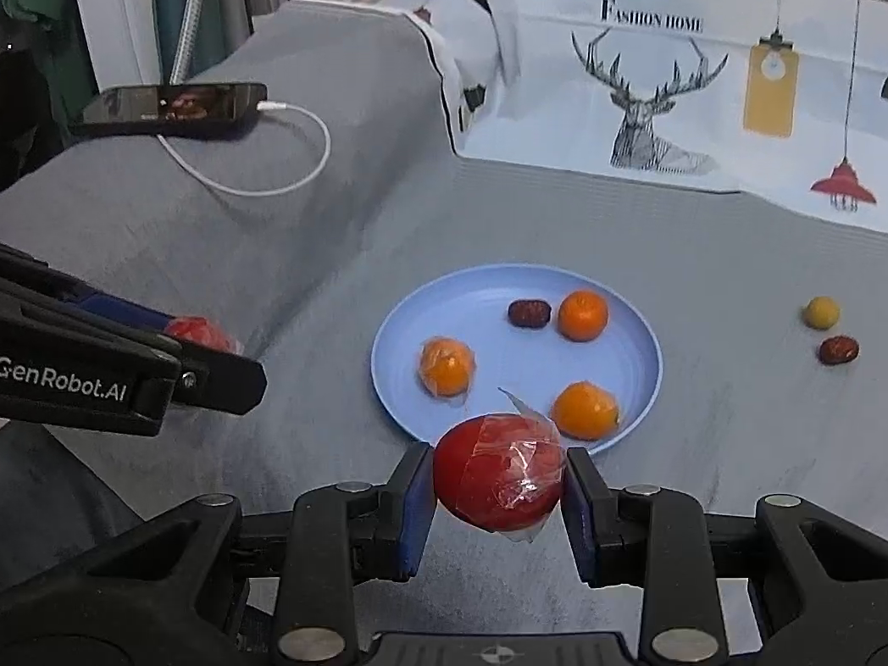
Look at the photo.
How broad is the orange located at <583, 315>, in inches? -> ~1.5 inches
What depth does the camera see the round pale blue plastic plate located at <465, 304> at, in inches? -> ~19.5 inches
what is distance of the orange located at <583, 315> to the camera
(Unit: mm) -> ~463 millimetres
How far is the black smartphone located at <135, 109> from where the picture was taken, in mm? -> ~426 millimetres
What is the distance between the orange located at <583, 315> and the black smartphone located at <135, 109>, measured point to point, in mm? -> ~389 millimetres
